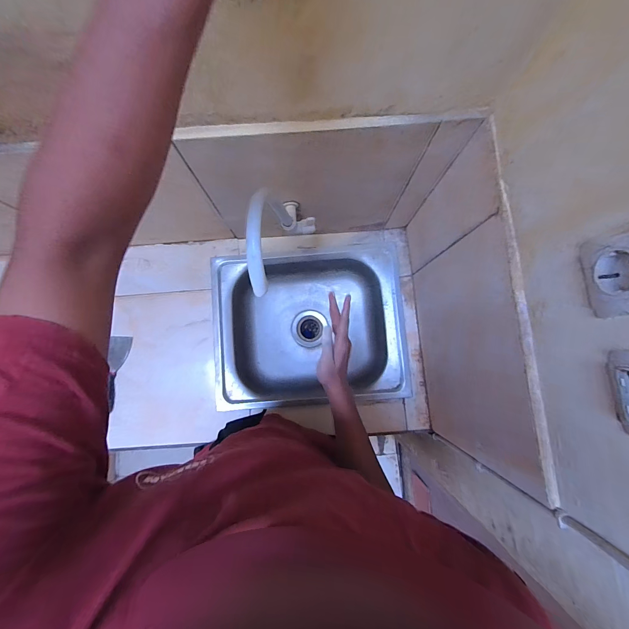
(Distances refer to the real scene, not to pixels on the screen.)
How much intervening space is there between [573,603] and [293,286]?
0.816 meters

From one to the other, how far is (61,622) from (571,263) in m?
0.495

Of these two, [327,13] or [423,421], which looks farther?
[423,421]

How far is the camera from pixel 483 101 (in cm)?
43.4

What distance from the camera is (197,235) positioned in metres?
0.838

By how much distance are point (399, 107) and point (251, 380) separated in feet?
2.458

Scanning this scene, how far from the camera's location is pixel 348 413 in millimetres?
558

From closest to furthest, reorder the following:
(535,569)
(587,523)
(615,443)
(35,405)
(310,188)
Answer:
(35,405), (615,443), (587,523), (535,569), (310,188)

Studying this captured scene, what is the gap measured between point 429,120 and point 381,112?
0.072 metres

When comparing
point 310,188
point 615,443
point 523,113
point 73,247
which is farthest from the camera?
point 310,188

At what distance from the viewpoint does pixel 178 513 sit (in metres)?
0.214

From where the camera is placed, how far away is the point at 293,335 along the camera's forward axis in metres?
0.947

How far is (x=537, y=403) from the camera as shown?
0.409 m

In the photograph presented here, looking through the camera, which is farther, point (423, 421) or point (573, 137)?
point (423, 421)

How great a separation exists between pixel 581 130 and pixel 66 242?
49.6cm

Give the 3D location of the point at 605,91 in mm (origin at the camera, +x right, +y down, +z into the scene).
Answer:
(281, -216, 307)

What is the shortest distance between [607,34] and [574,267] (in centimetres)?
21.9

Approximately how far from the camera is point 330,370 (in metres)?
0.555

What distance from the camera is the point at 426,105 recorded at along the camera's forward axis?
444mm

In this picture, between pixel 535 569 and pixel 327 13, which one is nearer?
pixel 327 13

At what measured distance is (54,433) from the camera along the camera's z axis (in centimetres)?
18.6

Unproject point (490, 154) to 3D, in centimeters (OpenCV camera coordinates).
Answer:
(25.8, -23.5, 46.2)

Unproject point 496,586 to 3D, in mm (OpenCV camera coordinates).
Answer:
(147, 220, 253)
